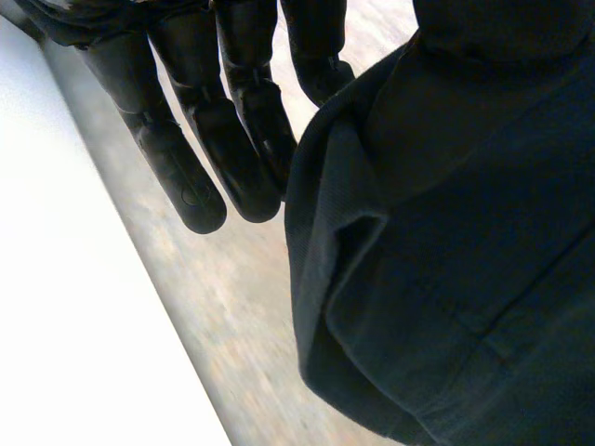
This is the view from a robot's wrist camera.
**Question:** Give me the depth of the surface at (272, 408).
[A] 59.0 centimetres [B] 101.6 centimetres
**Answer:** A

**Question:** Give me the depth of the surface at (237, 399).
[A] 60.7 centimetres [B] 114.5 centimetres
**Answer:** A

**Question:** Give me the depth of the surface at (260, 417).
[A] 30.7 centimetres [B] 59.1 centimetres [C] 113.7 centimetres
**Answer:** B

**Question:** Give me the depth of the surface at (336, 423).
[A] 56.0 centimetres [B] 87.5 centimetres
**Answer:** A

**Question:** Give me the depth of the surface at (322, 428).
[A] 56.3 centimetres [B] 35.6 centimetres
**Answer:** A

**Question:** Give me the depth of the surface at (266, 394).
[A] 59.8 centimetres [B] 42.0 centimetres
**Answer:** A

